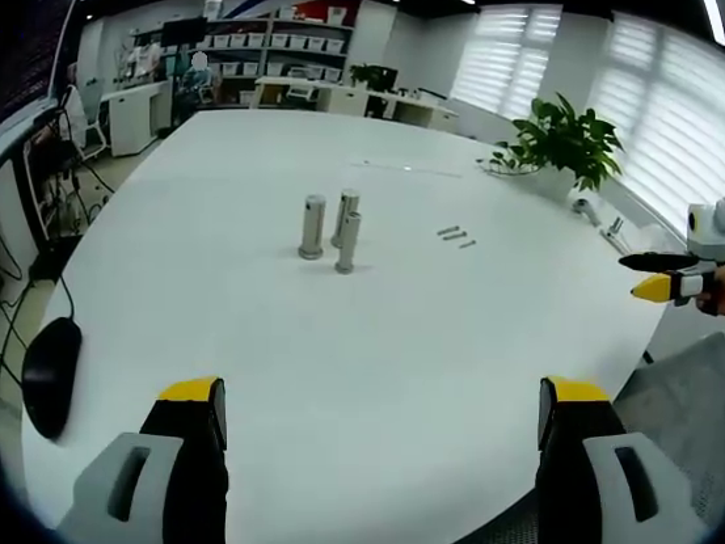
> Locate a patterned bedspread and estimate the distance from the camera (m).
Not in this picture
> Order the metal pins seen at x=349, y=244 and pixel x=194, y=346 by distance to the camera: which is closest?
pixel x=194, y=346
> What distance is pixel x=523, y=249 from the camera at? (in m) Round it. Number only.
0.41
